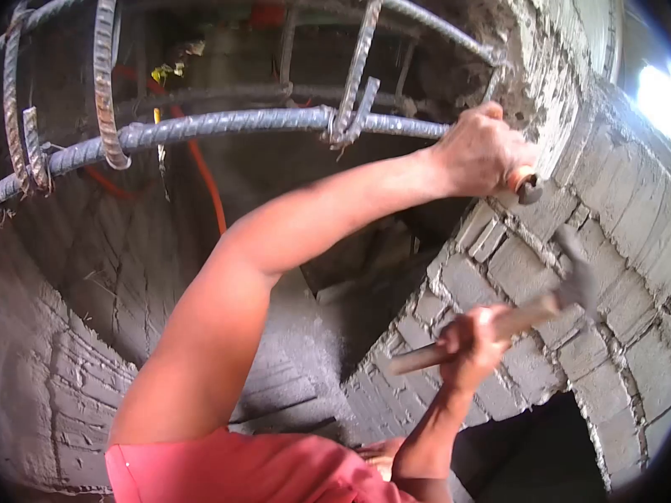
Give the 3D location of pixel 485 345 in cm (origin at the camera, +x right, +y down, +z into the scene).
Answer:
(17.1, 10.6, 24.1)

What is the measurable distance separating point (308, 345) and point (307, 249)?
253.1 cm

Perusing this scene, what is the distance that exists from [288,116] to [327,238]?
0.136 meters

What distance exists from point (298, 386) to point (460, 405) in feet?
5.578

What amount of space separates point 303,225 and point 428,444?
36.5cm

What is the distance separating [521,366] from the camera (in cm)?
69.5

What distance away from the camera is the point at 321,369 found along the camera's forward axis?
2.421 m

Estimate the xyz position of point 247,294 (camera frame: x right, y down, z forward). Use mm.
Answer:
(-82, 41, 227)

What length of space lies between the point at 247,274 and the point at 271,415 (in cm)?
160.5

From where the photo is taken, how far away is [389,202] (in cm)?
25.9

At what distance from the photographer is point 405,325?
4.064 ft

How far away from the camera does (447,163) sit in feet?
0.794

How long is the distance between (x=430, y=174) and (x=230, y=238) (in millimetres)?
223

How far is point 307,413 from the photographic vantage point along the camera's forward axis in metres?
1.382

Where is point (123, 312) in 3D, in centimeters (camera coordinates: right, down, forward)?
(-57.3, 17.3, 50.8)

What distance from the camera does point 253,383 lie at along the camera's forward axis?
1.683 metres

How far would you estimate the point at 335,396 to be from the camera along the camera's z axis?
224.4 cm

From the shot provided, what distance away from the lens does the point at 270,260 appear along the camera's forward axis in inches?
9.92
